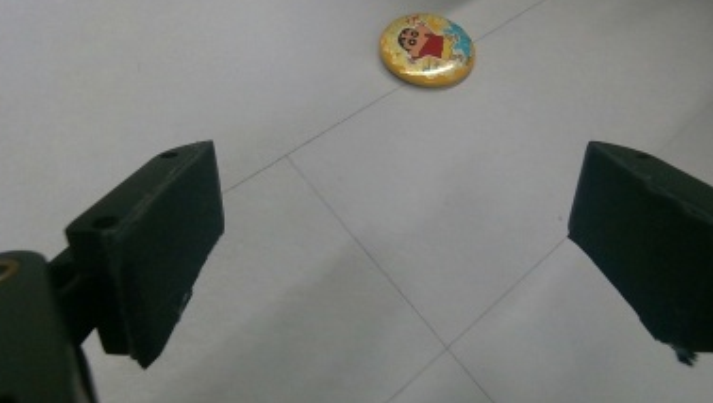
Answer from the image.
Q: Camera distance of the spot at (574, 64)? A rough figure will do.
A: Approximately 7 inches.
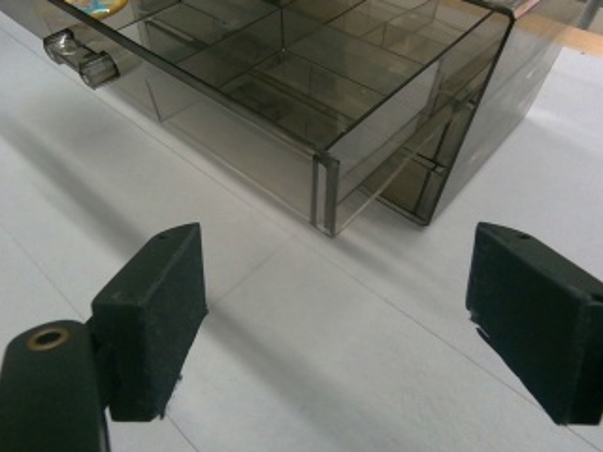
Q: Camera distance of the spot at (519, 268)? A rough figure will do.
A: Approximately 3 inches.
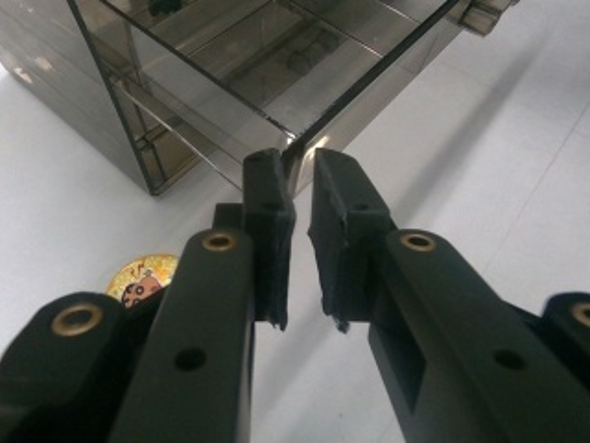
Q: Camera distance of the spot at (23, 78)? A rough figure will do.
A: Approximately 8 inches.
